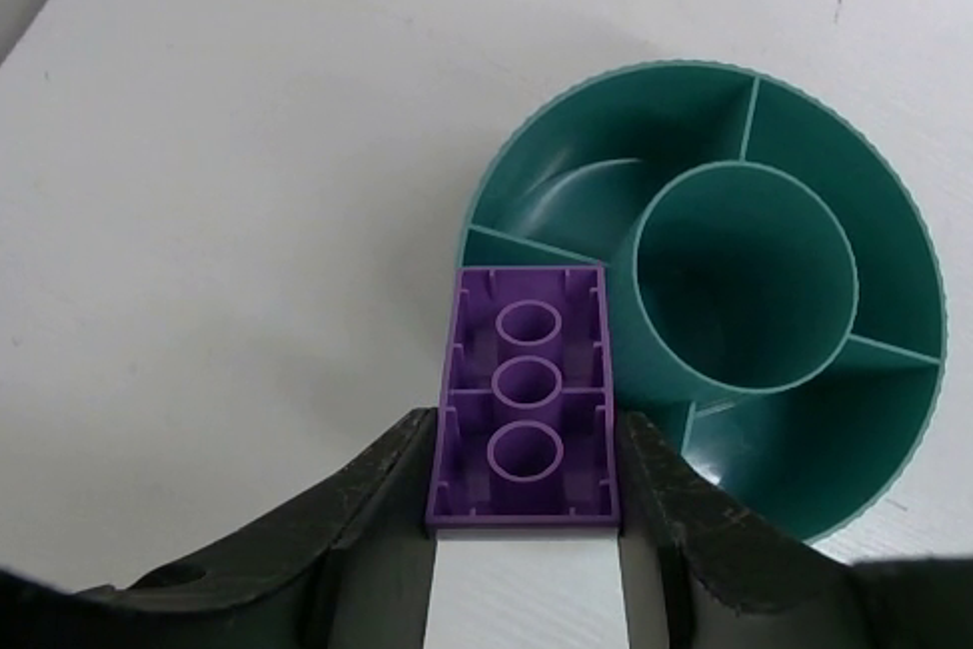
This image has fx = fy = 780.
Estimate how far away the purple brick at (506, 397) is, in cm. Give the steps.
Actual span ~ 3.1 cm
Opposite edges: (440, 398), (610, 396)
Apparent span = sqrt((610 - 440)**2 + (398 - 396)**2) = 170 px
Depth = focal length * actual span / apparent span = 780 * 3.1 / 170 = 14.2 cm
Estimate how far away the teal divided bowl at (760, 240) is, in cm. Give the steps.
Actual span ~ 14.7 cm
Opposite edges: (553, 103), (922, 430)
Apparent span = sqrt((922 - 553)**2 + (430 - 103)**2) = 493 px
Depth = focal length * actual span / apparent span = 780 * 14.7 / 493 = 23.3 cm
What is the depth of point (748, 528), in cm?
8.8
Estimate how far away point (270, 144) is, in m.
0.31
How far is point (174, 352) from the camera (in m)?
0.29
